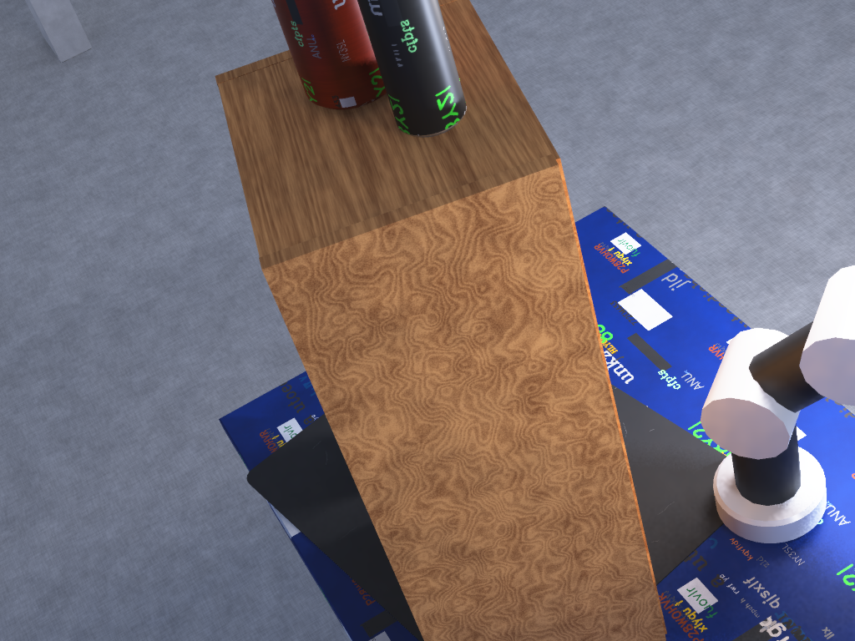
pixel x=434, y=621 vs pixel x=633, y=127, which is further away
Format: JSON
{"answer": "pixel x=633, y=127"}
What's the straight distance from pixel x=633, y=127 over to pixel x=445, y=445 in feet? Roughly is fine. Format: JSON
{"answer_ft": 7}
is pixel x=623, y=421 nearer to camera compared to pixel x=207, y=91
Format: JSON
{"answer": true}
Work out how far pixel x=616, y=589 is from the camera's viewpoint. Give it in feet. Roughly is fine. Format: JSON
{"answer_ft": 4}
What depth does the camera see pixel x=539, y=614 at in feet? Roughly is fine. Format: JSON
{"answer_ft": 4}
